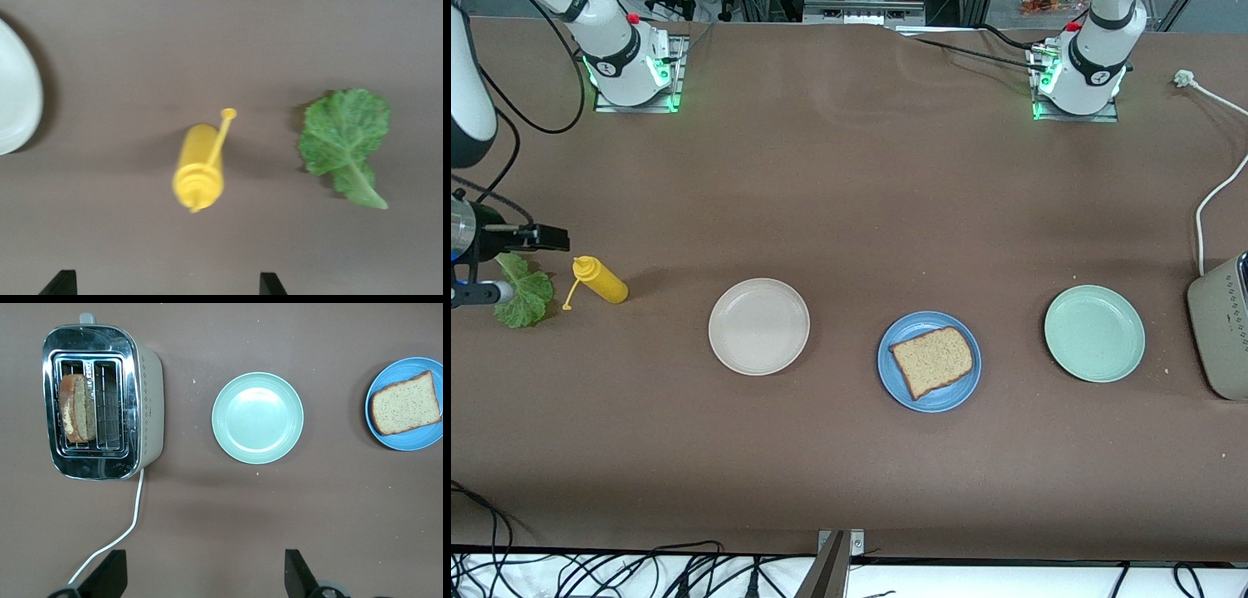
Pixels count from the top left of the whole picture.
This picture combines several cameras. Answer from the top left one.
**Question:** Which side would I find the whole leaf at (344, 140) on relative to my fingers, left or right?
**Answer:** right

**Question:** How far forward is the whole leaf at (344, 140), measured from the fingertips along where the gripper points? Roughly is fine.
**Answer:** 24 centimeters

